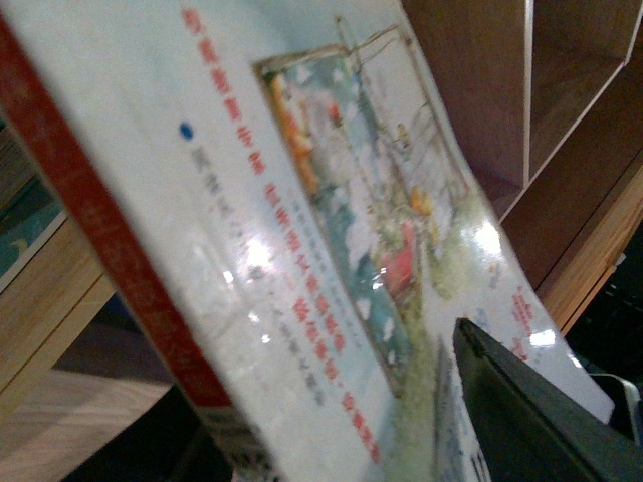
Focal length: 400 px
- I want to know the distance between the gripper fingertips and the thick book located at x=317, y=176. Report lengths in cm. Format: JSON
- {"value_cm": 4.1}
